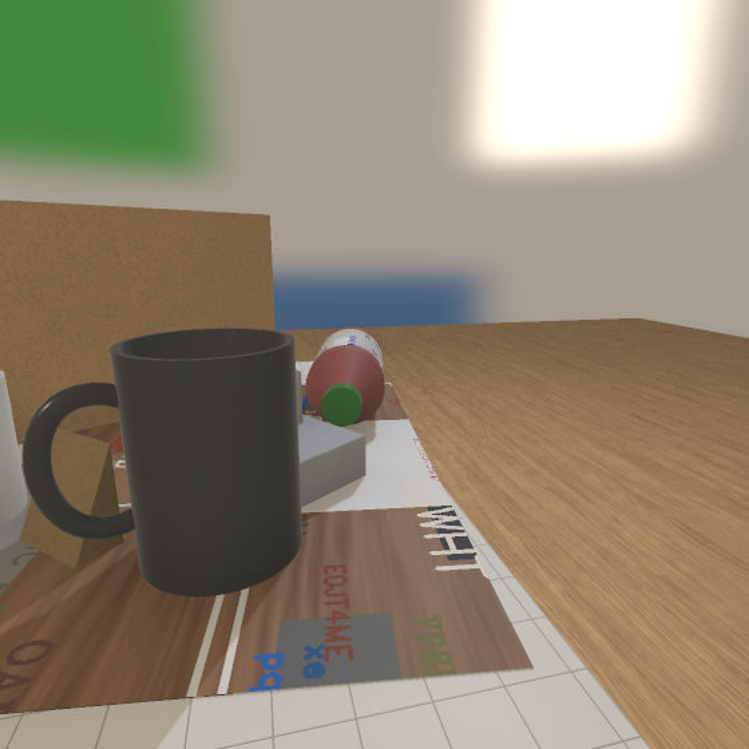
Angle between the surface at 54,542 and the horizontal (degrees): 65°
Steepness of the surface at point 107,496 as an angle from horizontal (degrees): 90°
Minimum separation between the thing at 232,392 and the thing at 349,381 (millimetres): 87 mm
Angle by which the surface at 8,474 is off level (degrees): 90°
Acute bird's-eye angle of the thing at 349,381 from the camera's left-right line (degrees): 90°
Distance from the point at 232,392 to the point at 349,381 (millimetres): 184 mm
